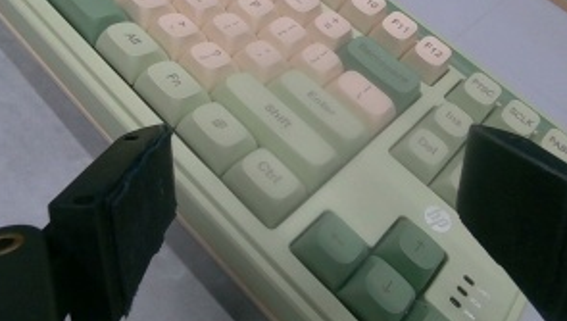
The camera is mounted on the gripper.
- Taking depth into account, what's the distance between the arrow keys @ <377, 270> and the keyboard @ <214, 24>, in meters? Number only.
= 0.110
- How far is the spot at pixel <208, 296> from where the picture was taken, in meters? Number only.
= 0.134
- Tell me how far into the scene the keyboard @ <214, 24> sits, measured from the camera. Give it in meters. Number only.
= 0.164
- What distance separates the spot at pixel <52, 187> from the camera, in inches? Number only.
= 5.5
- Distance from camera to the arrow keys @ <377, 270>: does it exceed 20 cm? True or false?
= false
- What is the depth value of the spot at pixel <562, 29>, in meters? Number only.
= 0.329
